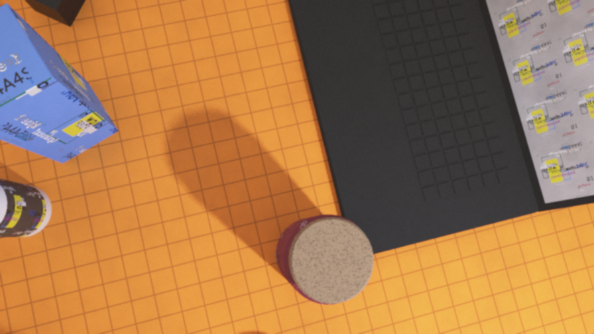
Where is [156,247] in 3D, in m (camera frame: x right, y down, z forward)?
(-0.157, 0.090, 0.551)

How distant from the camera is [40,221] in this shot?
522 mm

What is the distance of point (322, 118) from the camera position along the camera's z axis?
22.79 inches

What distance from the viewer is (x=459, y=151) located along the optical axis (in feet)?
1.94

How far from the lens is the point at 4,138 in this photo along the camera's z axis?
0.41m

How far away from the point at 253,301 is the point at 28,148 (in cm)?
27.8

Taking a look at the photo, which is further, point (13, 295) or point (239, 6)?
point (239, 6)

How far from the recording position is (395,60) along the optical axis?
0.60 m

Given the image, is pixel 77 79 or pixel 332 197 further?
pixel 332 197

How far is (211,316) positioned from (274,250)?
9.9cm

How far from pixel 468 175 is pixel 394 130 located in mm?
103

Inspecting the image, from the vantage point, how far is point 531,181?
1.956ft

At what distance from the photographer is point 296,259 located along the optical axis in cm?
42.9

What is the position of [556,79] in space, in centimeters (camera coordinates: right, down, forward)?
(29.3, -9.9, 56.1)

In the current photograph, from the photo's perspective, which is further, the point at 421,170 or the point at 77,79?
the point at 421,170

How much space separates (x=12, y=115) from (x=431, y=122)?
17.07 inches

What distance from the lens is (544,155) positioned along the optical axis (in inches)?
22.85

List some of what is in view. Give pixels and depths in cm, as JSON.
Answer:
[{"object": "jar", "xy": [325, 258], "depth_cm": 43.2}, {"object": "laptop", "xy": [451, 110], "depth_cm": 59.6}, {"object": "box", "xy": [45, 96], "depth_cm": 38.7}]
